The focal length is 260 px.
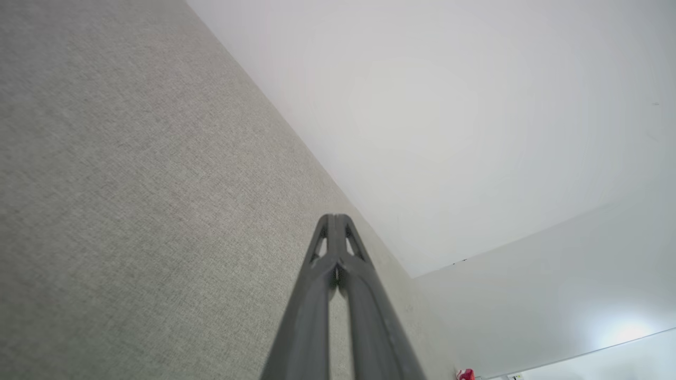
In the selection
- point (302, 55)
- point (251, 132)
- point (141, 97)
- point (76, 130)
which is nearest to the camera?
point (76, 130)

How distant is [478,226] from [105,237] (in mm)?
820

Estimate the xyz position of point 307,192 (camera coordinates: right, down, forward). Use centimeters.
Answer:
(-3.9, 1.6, 35.0)

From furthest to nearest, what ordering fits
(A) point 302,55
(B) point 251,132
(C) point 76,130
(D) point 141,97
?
(A) point 302,55 > (B) point 251,132 > (D) point 141,97 > (C) point 76,130

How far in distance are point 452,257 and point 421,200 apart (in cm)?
26.3

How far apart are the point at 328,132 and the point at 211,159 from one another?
0.398 metres

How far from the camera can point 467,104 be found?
1.848ft

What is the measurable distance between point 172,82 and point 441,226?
0.723 m

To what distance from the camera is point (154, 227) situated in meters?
0.168

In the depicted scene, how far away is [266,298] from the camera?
211mm

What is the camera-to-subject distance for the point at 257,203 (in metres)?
0.258

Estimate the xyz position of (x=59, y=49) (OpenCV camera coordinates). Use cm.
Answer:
(-19.5, -9.2, 17.3)

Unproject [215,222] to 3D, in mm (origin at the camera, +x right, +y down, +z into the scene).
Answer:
(-96, 33, 207)

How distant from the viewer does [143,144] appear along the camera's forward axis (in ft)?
0.625

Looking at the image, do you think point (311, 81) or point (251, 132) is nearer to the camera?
point (251, 132)

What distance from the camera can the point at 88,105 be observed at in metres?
0.171

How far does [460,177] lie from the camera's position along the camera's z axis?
663 mm

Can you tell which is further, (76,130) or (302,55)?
(302,55)

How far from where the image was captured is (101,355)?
0.122 m

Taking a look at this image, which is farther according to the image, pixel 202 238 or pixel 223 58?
pixel 223 58

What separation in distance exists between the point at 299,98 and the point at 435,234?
0.544m

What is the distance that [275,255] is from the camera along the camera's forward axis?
24.1 cm

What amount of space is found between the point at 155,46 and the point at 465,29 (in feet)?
1.654
